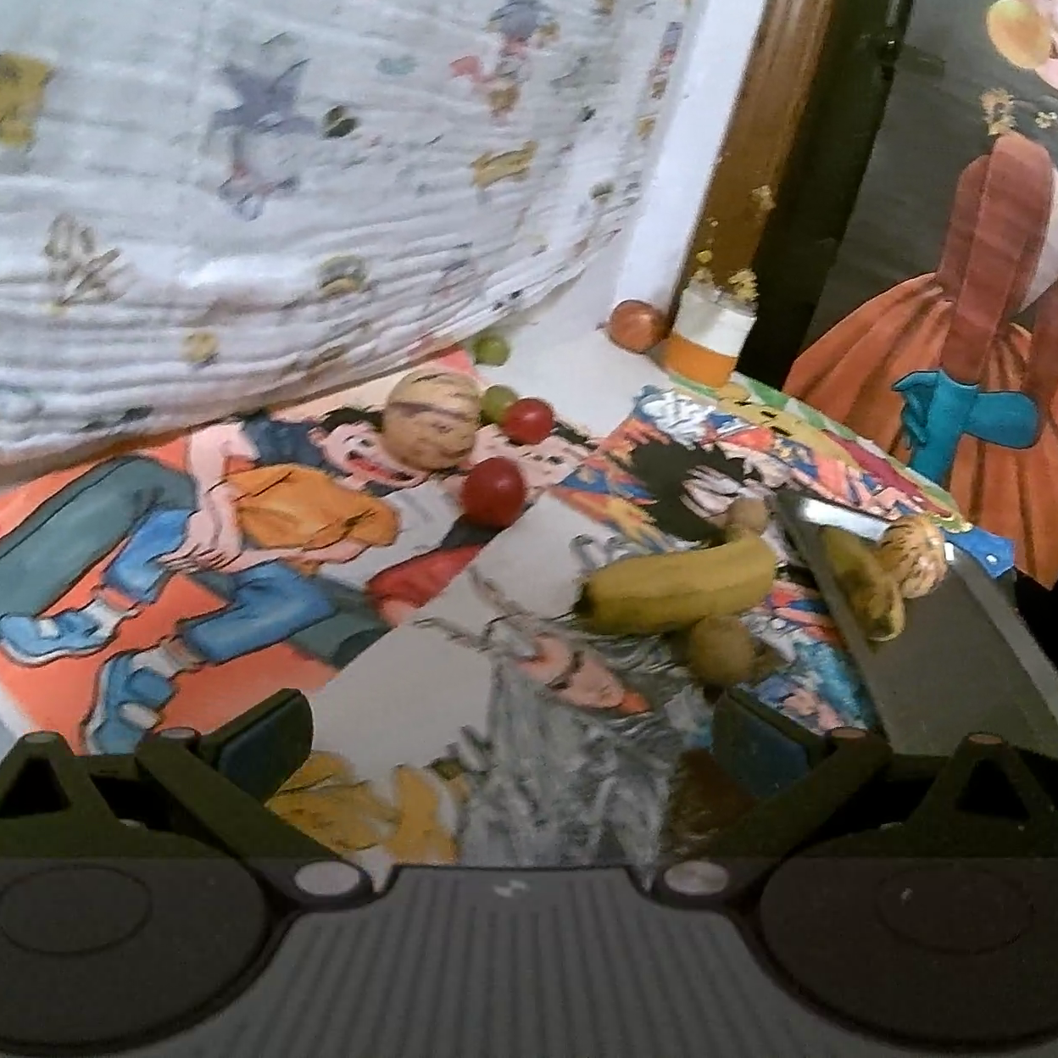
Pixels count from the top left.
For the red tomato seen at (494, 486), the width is 28 millimeters.
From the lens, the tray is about 299 millimeters away.
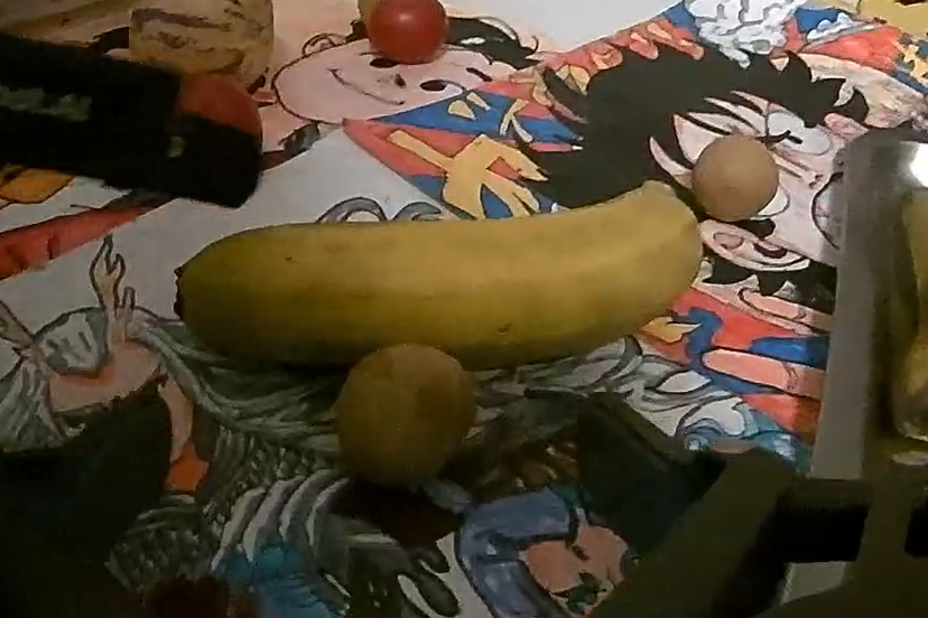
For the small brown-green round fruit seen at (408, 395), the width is 26 millimeters.
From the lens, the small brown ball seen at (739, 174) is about 234 millimeters away.
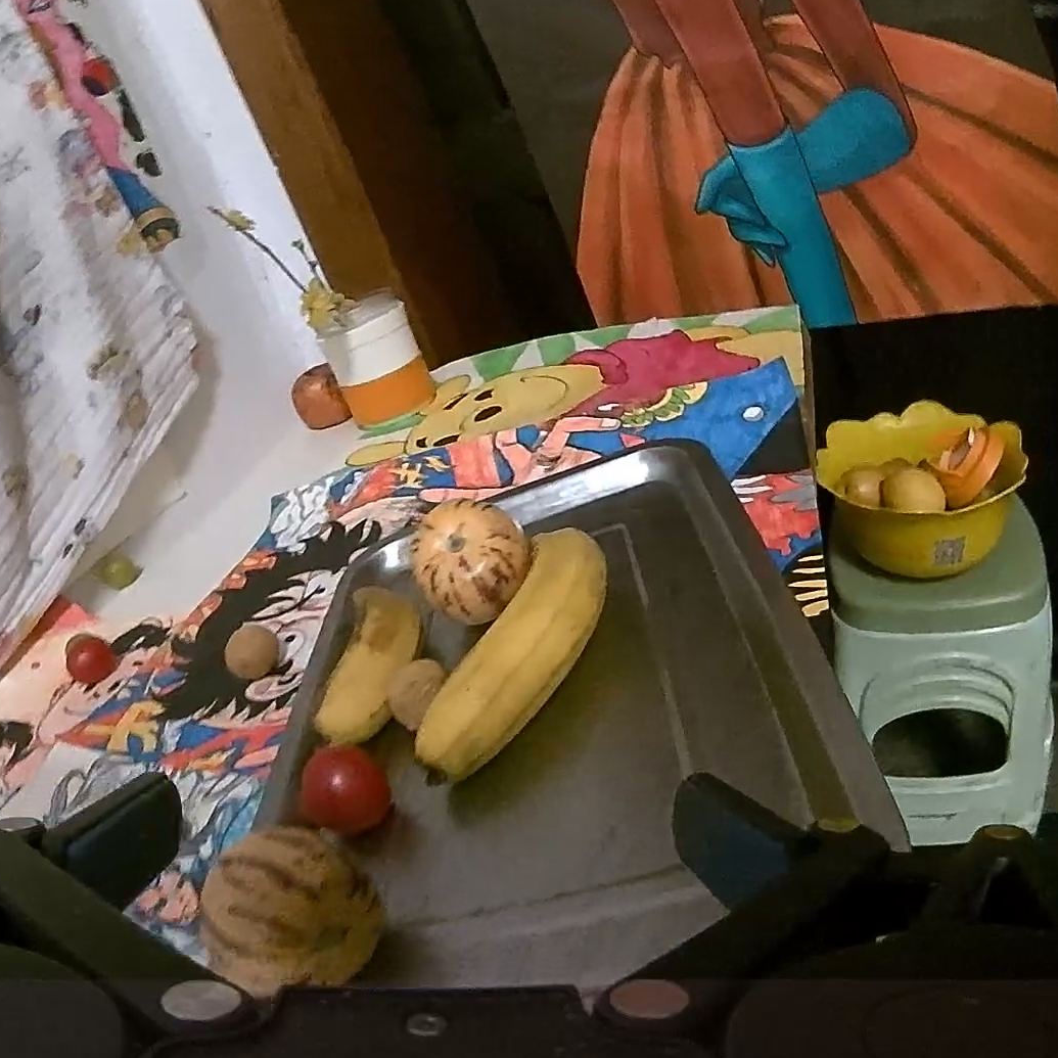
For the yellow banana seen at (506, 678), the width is 32 millimeters.
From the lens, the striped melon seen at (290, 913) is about 185 millimeters away.
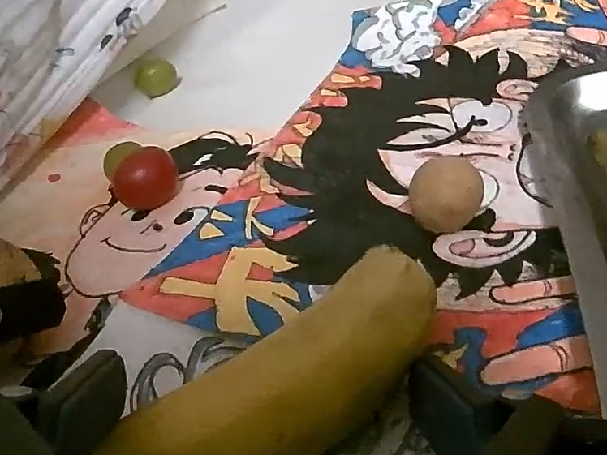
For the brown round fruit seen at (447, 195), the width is 26 millimeters.
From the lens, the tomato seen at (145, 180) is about 278 millimeters away.
